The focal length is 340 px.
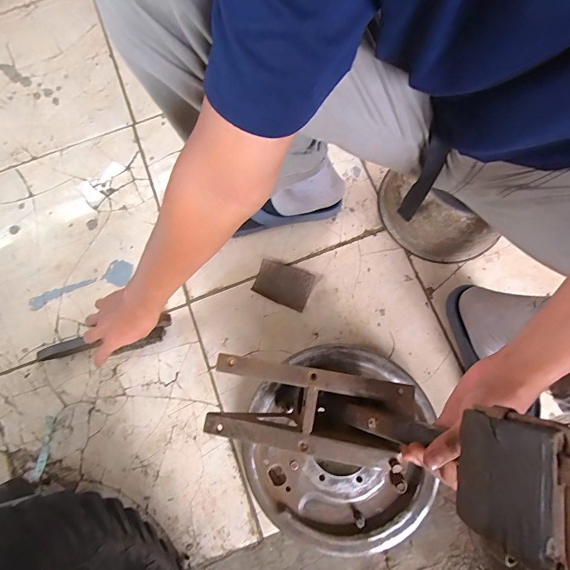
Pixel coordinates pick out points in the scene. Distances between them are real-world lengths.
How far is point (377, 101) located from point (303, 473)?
52.6cm

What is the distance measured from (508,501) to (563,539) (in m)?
0.029

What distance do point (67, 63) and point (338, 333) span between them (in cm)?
82.9

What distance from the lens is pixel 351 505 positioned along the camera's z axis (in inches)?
20.77

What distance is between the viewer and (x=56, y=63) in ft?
2.461

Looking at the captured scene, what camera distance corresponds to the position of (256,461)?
21.30 inches

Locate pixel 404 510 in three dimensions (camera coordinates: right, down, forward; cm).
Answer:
(18.0, 34.0, 51.4)

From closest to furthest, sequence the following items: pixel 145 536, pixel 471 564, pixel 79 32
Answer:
pixel 145 536 → pixel 471 564 → pixel 79 32

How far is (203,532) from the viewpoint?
546 millimetres

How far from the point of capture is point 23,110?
722 millimetres

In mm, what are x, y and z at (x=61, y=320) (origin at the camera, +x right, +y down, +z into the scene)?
(-408, 66, 622)

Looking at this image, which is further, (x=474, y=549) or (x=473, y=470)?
(x=474, y=549)

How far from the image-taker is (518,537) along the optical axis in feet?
0.693

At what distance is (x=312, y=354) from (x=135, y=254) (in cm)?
38.5

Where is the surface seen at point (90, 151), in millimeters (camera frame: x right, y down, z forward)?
(-404, -276, 706)

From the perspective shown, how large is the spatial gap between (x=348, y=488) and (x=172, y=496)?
287 millimetres

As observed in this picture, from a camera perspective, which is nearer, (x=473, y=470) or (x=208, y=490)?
(x=473, y=470)

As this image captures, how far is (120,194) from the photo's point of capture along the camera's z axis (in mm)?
678

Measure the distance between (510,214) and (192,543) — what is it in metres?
0.659

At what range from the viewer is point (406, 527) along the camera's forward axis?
1.663 feet

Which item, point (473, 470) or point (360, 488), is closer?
point (473, 470)

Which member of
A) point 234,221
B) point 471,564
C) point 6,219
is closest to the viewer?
point 234,221

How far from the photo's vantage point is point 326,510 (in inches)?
20.77
